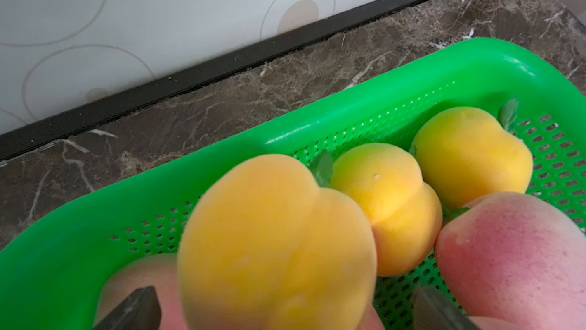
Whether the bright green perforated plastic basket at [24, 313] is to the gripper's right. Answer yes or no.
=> no
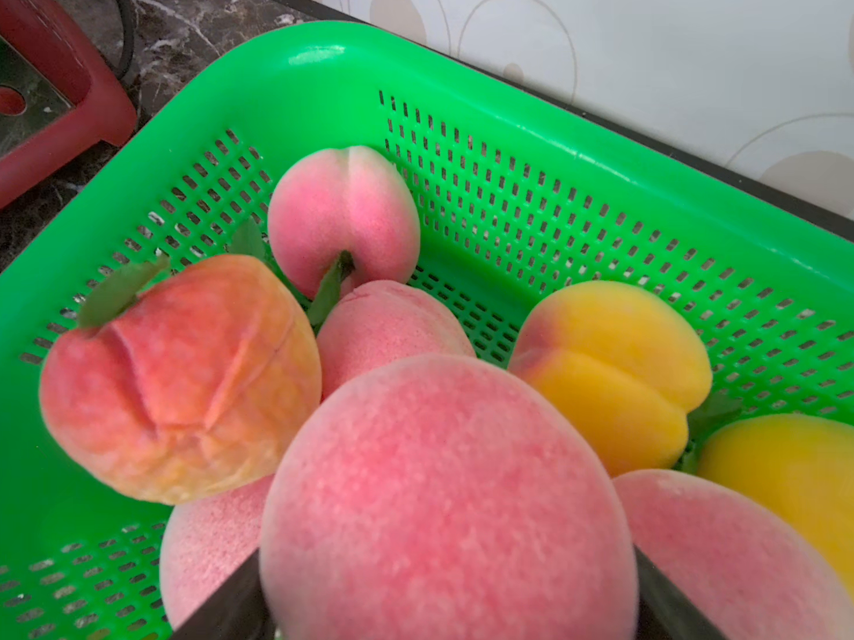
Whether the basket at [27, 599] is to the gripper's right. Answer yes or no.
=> no
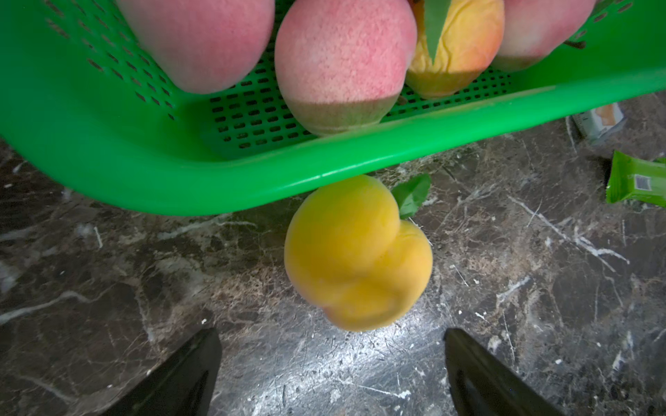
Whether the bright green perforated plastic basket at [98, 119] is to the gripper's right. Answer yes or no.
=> no
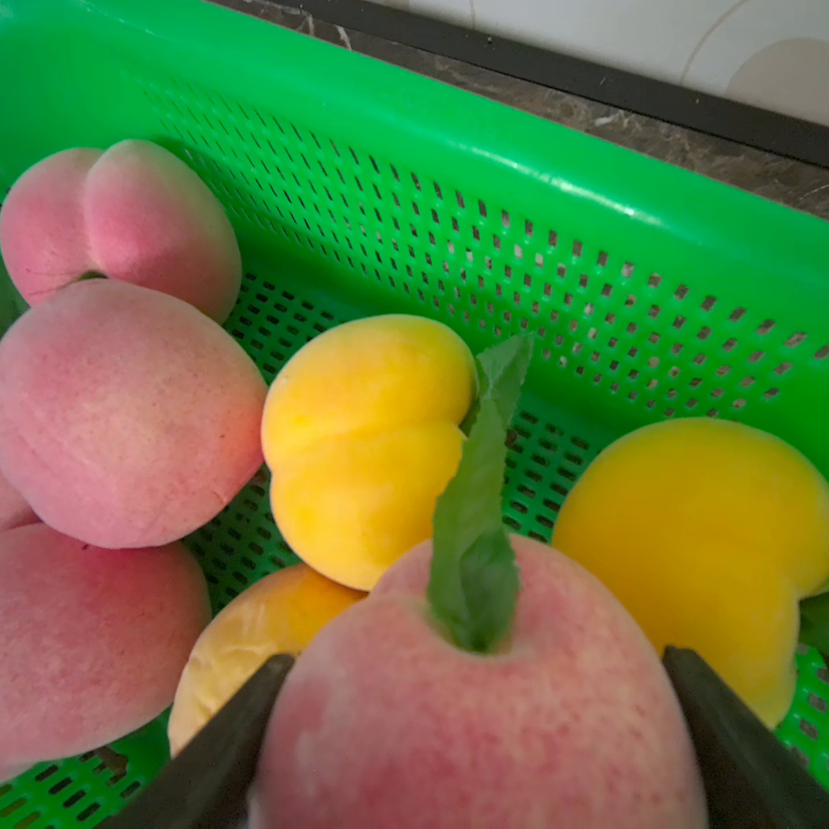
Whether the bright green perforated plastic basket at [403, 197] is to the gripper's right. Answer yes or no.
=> no
